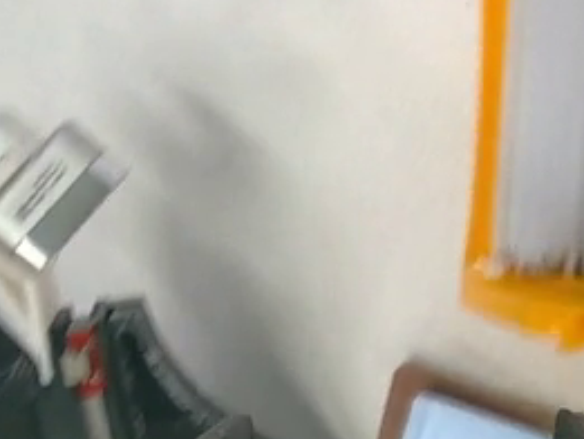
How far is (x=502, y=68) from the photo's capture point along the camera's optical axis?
25.4 centimetres

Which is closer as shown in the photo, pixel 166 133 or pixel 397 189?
pixel 397 189

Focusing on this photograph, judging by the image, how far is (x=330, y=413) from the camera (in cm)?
34.7

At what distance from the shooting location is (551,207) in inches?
9.31

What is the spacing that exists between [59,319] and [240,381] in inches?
4.28

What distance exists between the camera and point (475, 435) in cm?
30.4

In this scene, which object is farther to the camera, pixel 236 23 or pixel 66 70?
pixel 66 70

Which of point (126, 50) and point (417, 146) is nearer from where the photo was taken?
point (417, 146)

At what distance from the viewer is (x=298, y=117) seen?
35.5cm

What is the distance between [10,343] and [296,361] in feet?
0.522

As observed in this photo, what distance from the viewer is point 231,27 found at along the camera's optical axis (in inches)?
14.70

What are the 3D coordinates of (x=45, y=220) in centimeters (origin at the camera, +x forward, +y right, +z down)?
(27.2, -7.0, 0.1)

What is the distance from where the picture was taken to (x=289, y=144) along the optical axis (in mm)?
358

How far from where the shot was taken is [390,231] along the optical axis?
335 mm

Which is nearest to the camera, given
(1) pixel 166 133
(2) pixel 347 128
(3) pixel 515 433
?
(3) pixel 515 433

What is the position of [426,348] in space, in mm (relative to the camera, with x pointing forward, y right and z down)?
(326, 50, 47)

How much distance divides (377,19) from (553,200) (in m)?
0.128

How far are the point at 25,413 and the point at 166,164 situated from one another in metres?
0.142

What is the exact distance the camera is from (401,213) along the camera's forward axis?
0.332 metres

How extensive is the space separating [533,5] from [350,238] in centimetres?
12.7

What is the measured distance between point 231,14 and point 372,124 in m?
0.079

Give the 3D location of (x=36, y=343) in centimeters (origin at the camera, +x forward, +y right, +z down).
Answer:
(27.4, -7.4, 3.7)

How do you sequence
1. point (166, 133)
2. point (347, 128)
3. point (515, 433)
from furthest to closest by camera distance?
point (166, 133) > point (347, 128) > point (515, 433)
